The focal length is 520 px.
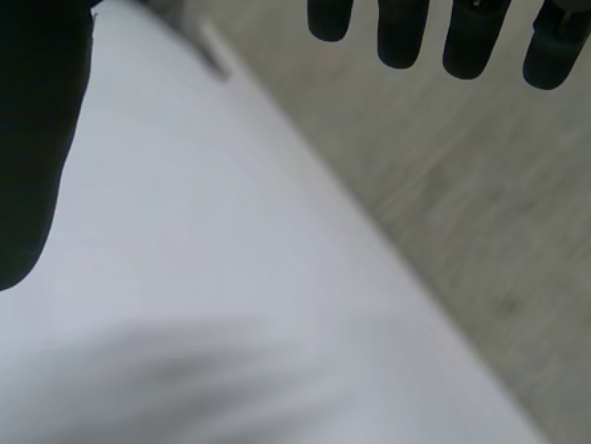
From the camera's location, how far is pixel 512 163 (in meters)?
0.652

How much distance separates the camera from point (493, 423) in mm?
515

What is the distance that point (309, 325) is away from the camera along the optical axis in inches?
15.25

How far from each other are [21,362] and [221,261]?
6.80 inches

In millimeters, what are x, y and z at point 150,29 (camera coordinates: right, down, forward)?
(-177, -234, 651)

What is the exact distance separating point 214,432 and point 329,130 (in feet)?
2.014

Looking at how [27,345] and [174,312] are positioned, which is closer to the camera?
[27,345]

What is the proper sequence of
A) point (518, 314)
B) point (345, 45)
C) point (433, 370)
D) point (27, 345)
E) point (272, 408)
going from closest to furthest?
point (27, 345) → point (272, 408) → point (433, 370) → point (518, 314) → point (345, 45)

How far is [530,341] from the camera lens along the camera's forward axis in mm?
618

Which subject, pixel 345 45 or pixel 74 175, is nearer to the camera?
pixel 74 175

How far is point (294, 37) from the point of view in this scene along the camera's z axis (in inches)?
33.83

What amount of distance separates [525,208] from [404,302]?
0.197m

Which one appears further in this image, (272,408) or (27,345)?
(272,408)

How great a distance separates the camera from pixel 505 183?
0.655 meters

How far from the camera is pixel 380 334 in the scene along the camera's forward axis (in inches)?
18.48

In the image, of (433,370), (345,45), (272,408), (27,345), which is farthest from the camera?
(345,45)

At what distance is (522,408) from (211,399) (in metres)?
0.491

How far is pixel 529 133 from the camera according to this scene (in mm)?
645

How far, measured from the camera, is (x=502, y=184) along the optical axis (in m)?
0.657

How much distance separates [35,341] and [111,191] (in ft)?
0.459

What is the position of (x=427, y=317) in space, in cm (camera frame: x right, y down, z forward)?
(15.6, 11.3, 61.0)

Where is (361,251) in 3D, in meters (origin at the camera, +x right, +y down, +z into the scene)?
(0.077, 0.034, 0.609)

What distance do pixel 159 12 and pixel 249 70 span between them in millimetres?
225
